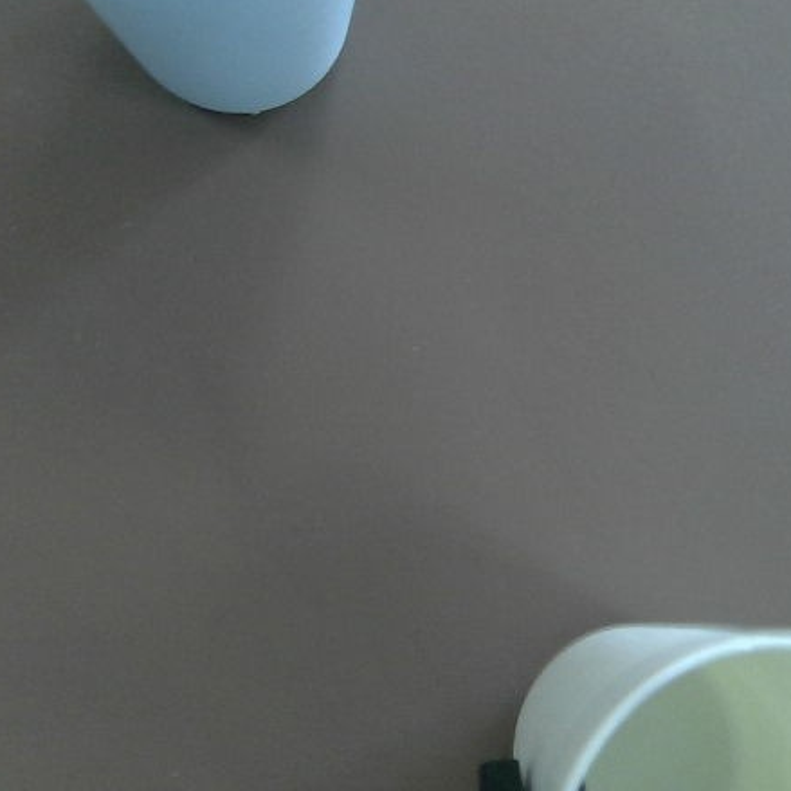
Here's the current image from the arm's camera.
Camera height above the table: 0.21 m
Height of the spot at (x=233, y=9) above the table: 0.06 m
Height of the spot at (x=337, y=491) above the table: 0.00 m
